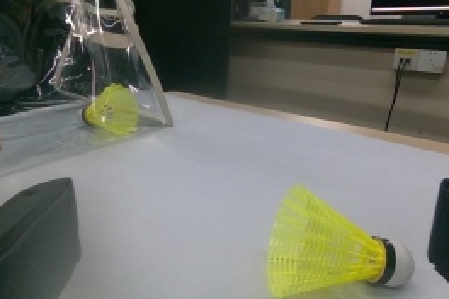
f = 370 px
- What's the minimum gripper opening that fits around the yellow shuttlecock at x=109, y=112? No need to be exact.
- Just about 6 cm.
